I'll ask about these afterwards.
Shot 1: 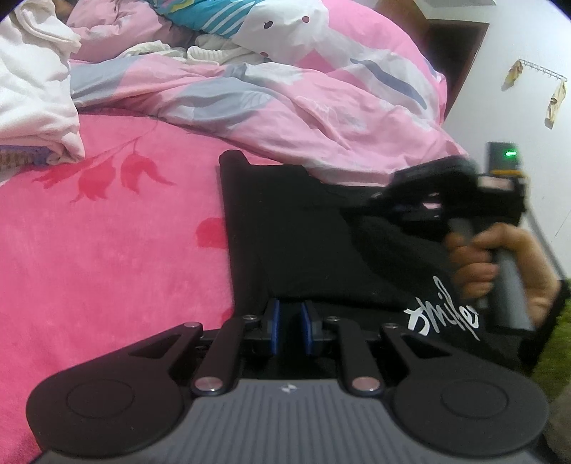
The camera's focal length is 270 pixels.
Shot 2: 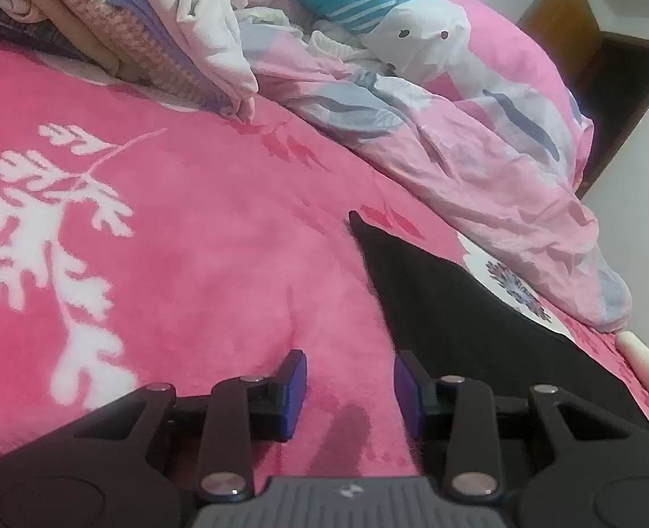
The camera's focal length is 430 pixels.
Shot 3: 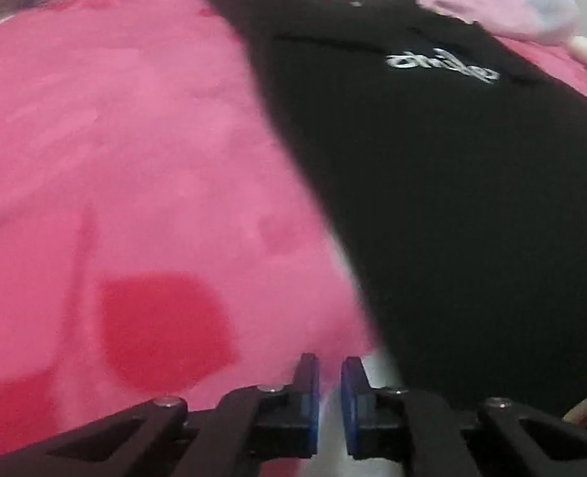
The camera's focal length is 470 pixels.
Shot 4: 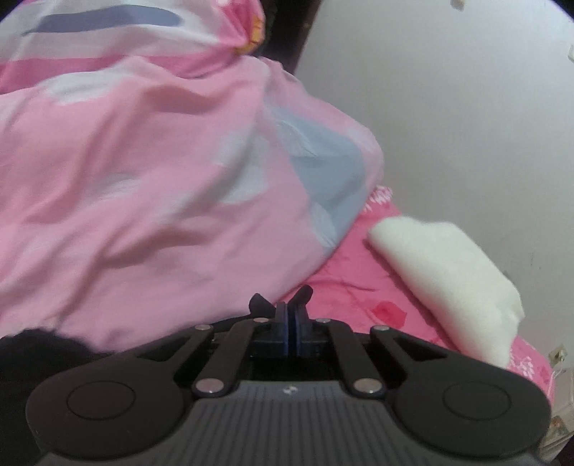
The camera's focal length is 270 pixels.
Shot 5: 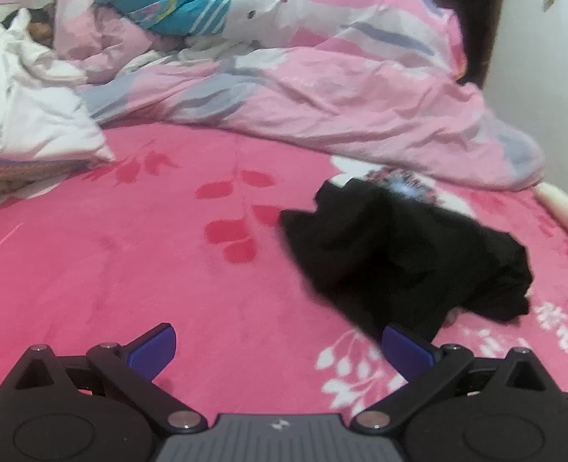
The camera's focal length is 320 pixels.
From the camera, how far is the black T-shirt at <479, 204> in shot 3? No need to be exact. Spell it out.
twenty-five centimetres
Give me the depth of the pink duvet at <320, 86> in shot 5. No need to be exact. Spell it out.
sixty centimetres
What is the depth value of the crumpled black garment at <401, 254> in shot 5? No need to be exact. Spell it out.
twenty-one centimetres
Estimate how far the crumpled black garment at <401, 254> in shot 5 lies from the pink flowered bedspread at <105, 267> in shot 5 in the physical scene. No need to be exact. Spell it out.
twenty-three centimetres
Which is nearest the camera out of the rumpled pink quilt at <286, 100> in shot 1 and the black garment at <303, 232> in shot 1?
the black garment
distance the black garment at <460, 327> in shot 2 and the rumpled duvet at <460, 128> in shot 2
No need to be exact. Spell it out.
fifty-six centimetres
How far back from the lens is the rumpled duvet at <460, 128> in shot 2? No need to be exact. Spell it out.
seventy-five centimetres
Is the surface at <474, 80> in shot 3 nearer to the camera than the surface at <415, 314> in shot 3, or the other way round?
the surface at <415, 314> in shot 3
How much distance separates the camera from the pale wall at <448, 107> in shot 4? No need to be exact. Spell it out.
ninety-five centimetres
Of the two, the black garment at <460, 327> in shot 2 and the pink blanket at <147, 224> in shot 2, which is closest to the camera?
the pink blanket
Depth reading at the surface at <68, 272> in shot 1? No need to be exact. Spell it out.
eleven centimetres
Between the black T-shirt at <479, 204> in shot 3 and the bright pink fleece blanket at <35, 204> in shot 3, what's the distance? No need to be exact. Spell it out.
twenty-three centimetres
